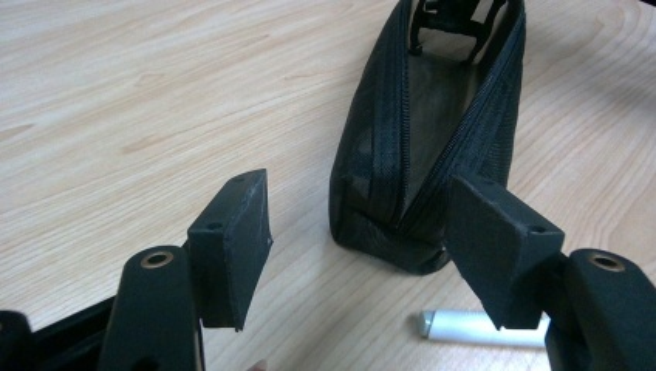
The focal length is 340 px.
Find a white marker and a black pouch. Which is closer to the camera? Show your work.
White marker: at (458, 326), depth ~ 14.1 cm
Black pouch: at (429, 129), depth ~ 22.1 cm
Compare the depths: 14.1 < 22.1
Closer: white marker
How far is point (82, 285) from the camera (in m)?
0.15
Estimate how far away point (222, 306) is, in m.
0.08
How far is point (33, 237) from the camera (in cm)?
16.1
